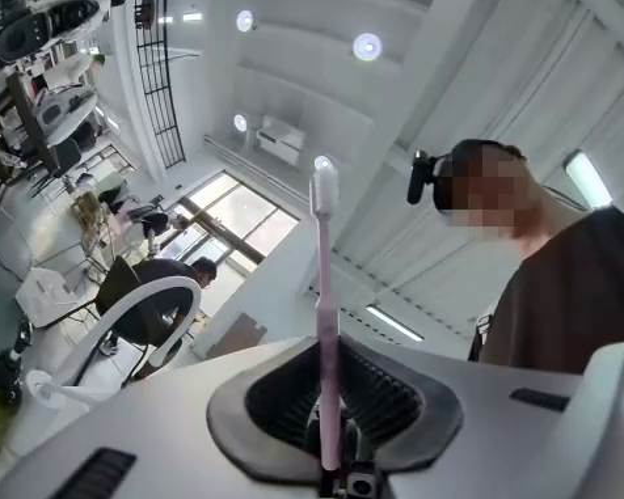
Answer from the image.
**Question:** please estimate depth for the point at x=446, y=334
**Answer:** 324.1 centimetres

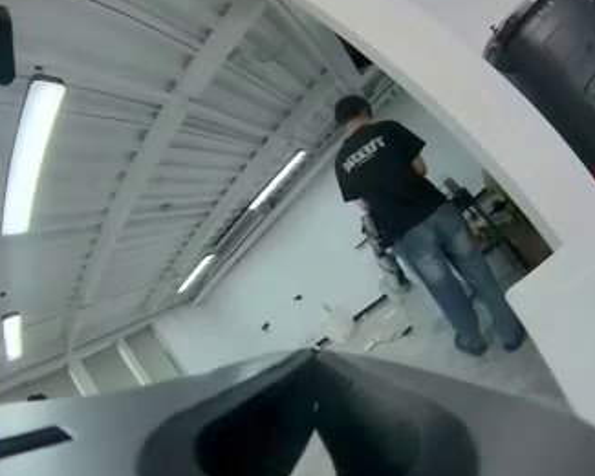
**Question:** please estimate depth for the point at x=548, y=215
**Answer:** 74.0 centimetres

